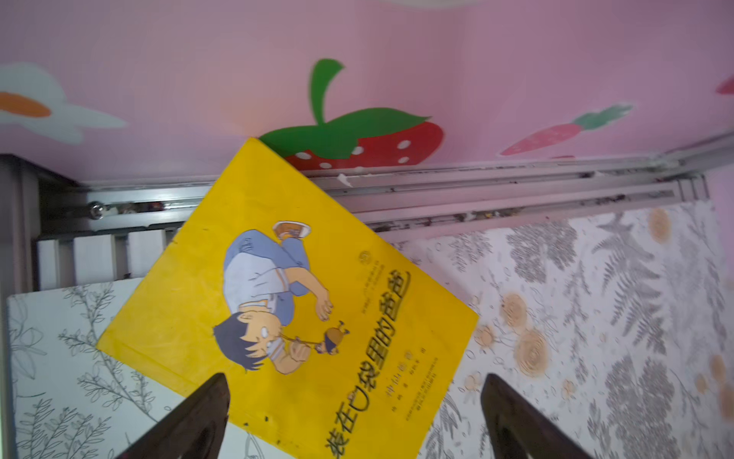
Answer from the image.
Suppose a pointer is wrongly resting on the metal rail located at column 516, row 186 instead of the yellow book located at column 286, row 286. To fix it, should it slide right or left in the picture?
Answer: left
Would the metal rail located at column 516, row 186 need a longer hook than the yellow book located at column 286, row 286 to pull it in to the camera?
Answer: yes
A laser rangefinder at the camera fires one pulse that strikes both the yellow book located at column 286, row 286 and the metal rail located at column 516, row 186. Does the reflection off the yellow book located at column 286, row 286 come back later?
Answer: no
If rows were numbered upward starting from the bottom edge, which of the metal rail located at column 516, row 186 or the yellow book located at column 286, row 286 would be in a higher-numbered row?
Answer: the metal rail
